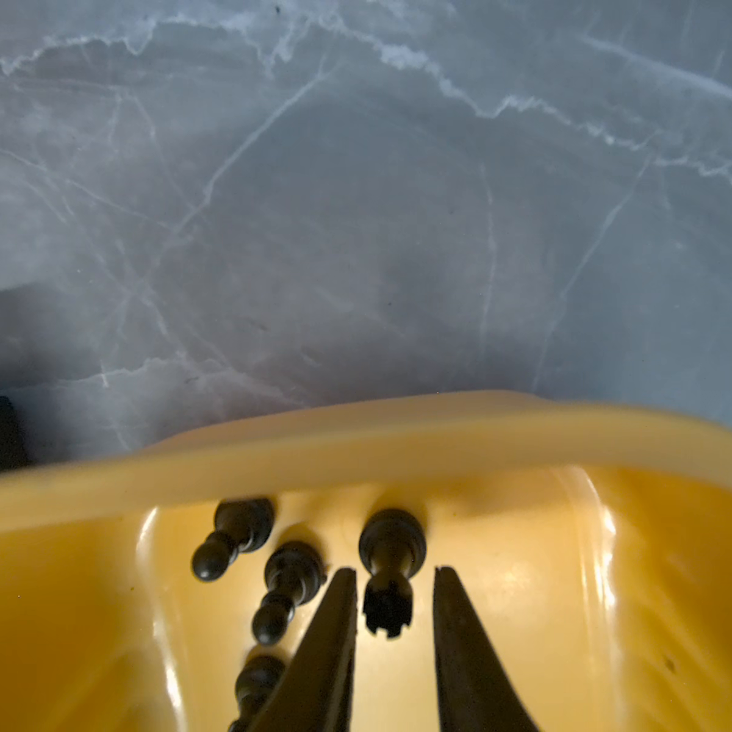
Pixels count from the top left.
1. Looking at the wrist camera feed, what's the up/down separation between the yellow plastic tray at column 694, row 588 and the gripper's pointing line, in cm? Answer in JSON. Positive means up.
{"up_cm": 0.8}
